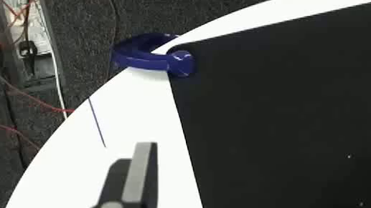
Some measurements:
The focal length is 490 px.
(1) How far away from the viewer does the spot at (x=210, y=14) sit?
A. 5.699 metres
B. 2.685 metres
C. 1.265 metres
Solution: C
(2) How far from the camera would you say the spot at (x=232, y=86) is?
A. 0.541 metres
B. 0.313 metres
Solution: A
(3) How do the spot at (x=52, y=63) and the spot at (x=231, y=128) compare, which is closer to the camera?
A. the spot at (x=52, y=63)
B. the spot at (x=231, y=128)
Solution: B
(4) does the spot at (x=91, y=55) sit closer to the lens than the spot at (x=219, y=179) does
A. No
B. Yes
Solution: A
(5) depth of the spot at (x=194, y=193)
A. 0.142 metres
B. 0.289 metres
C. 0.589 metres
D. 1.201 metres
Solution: C
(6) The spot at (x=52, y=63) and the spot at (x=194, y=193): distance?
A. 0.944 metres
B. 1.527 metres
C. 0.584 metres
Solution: A
